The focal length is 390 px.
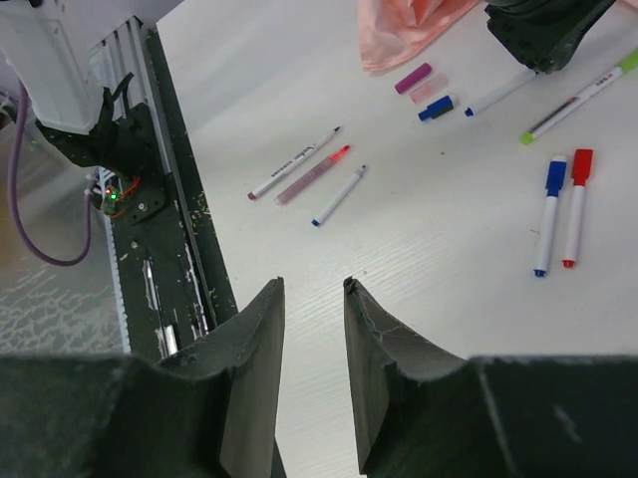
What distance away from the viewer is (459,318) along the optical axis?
348mm

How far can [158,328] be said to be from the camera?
18.67 inches

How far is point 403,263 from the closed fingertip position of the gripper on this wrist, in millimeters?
247

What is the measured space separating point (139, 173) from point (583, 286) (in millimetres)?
542

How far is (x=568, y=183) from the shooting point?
13.43 inches

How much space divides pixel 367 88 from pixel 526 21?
0.199 metres

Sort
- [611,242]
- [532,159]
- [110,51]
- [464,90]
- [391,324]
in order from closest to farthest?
1. [391,324]
2. [611,242]
3. [532,159]
4. [464,90]
5. [110,51]

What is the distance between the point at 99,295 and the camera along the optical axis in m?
0.529

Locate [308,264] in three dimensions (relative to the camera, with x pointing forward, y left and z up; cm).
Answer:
(42.1, 1.1, -2.6)

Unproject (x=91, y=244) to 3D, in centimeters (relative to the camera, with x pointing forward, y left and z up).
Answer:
(56.6, 33.3, -0.6)

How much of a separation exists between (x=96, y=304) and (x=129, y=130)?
0.242m

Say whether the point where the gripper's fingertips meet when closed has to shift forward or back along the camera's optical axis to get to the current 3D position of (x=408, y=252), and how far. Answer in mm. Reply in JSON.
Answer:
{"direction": "forward", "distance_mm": 233}

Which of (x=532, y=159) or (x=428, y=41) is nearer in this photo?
(x=532, y=159)

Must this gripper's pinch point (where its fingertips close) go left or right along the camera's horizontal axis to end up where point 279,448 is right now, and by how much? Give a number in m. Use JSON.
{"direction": "left", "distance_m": 0.037}

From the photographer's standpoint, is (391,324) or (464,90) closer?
(391,324)

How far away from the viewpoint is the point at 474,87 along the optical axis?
1.318ft

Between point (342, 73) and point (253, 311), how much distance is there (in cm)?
43.0

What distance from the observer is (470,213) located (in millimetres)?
369

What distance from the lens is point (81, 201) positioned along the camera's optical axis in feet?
1.977

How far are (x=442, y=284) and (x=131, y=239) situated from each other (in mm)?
411

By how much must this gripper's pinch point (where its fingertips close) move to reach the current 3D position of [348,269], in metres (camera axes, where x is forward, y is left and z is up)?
(0.253, -0.032, -0.013)

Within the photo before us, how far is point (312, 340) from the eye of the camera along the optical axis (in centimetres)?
39.7

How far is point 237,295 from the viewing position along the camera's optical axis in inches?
17.56

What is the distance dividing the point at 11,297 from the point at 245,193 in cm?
43.7

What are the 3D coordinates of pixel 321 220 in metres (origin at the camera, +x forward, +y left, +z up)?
(0.424, -0.003, 0.021)

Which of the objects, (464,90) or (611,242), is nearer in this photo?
(611,242)

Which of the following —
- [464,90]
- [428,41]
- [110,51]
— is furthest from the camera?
[110,51]
